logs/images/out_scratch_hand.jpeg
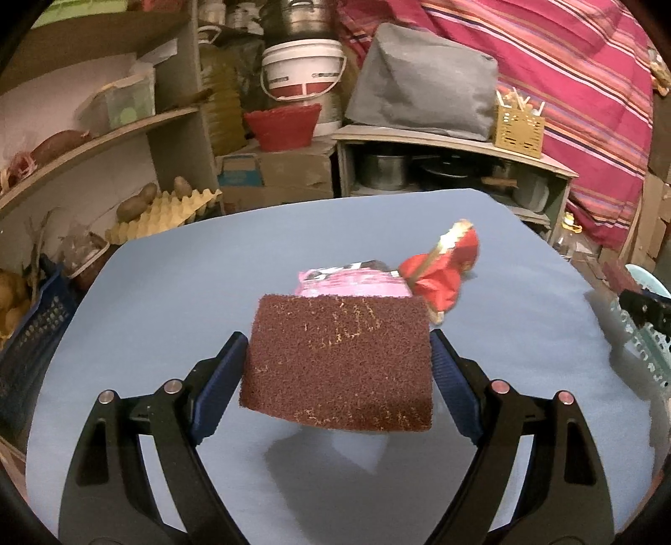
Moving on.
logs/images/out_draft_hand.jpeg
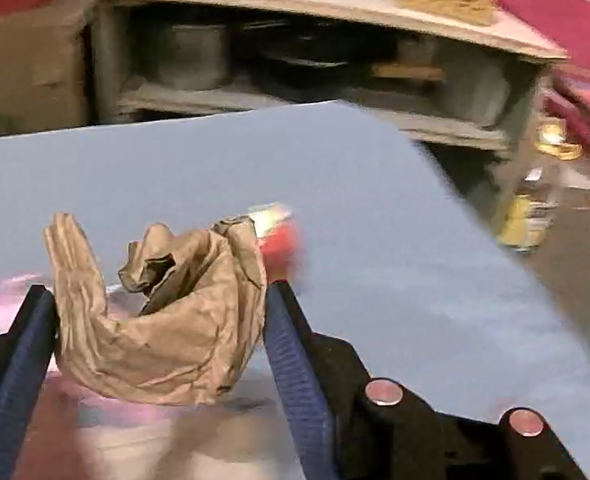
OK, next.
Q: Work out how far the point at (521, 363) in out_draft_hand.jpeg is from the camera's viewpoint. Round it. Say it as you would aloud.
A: twenty-nine centimetres
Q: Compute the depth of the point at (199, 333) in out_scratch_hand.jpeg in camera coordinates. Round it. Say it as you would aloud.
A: twenty-two centimetres
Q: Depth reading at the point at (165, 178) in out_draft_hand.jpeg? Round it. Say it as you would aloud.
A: thirty-eight centimetres
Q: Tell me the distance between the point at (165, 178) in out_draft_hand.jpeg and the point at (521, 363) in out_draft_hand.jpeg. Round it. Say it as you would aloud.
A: twenty-nine centimetres
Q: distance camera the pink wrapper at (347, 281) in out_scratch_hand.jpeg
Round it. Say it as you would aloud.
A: twenty centimetres
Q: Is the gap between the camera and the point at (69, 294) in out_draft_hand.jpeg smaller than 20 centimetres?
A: yes
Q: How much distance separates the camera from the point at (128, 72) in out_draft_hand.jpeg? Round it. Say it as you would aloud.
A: seventy-eight centimetres
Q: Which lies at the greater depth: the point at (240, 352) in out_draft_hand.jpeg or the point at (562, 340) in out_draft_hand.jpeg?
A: the point at (562, 340) in out_draft_hand.jpeg
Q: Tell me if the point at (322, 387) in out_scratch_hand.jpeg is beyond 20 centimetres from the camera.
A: no
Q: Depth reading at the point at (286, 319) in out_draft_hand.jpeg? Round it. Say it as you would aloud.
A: eleven centimetres
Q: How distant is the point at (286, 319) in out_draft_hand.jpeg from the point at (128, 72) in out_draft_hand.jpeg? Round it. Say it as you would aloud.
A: seventy-nine centimetres
